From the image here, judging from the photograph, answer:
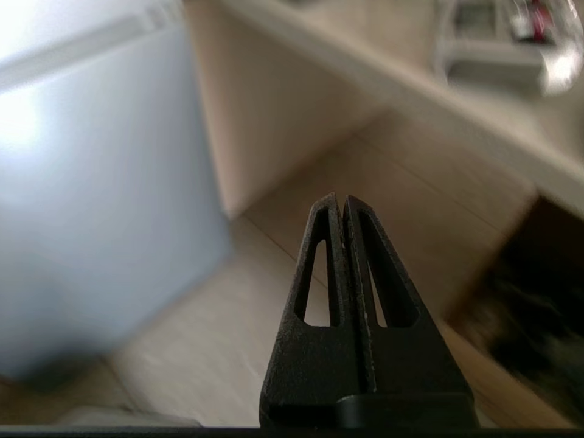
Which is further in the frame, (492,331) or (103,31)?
(492,331)

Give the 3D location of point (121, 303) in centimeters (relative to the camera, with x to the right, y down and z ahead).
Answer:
(-43.1, 21.4, 100.2)

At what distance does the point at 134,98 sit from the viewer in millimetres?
687

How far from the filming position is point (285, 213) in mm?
1368

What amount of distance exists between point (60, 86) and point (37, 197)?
0.650 feet

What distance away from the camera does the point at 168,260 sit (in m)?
1.03

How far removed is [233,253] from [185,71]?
2.121 ft

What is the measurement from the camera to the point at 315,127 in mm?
1285

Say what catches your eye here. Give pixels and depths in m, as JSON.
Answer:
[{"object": "fridge", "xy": [52, 201], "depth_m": 0.694}, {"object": "counter", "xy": [465, 109], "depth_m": 0.425}]

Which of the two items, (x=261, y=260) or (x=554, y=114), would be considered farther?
(x=261, y=260)

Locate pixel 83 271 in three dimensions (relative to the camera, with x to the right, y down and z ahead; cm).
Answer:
(-44.2, 11.0, 84.3)

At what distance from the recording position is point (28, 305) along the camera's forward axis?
0.80 metres

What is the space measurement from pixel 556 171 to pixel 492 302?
885 mm

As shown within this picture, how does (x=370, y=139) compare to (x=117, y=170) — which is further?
(x=370, y=139)

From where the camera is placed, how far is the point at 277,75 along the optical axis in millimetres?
1017

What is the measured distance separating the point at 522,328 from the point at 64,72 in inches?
49.40

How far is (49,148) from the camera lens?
63.7cm

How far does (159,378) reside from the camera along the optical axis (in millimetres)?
1065
